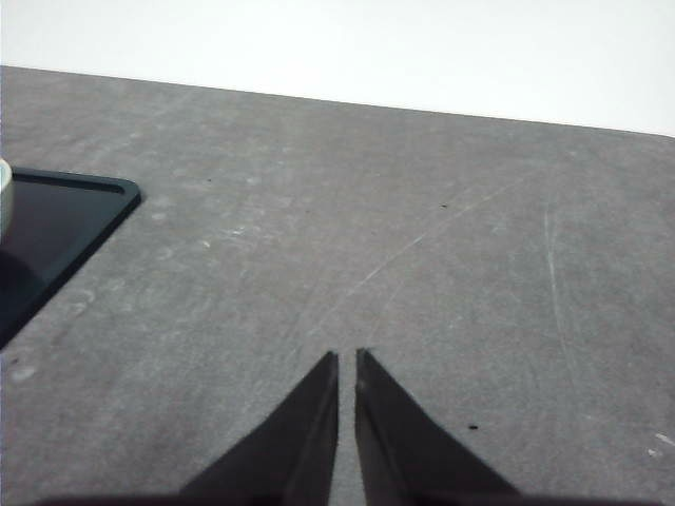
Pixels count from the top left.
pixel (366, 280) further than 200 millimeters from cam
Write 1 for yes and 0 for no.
1
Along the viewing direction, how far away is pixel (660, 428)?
260 millimeters
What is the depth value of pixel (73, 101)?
608 millimeters
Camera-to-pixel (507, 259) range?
387 millimeters
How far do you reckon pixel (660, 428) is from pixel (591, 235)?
211 millimeters
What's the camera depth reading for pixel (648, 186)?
538 millimeters
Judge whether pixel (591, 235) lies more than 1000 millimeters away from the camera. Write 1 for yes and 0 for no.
0
